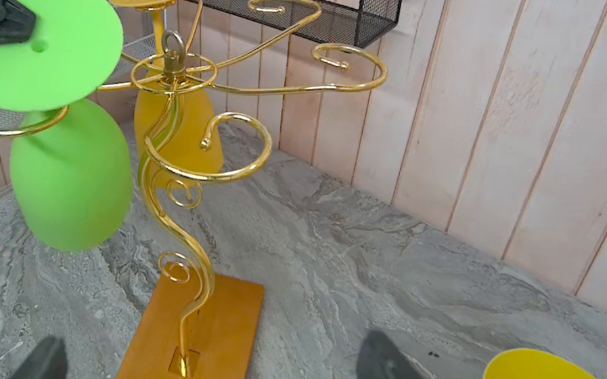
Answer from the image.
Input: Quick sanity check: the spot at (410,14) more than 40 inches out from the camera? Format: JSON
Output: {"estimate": false}
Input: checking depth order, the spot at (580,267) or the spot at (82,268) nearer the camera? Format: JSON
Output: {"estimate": "spot at (82,268)"}
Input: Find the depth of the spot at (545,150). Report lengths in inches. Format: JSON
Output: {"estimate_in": 23.5}
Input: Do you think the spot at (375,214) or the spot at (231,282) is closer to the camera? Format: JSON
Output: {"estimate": "spot at (231,282)"}
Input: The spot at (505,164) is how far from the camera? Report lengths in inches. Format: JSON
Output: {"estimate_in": 24.7}
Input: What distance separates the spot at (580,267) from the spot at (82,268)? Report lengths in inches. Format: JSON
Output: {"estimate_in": 23.9}
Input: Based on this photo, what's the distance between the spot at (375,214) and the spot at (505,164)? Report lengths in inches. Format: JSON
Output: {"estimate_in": 6.8}
